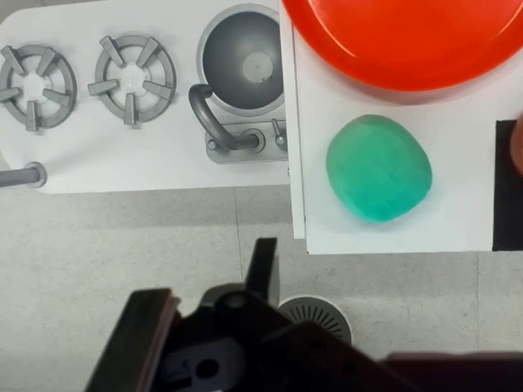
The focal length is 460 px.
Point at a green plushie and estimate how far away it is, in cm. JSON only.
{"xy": [377, 160], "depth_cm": 26.5}
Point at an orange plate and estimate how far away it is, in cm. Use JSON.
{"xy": [413, 33], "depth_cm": 29.9}
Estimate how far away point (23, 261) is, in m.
1.292
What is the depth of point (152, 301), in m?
0.110
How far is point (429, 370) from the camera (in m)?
0.090
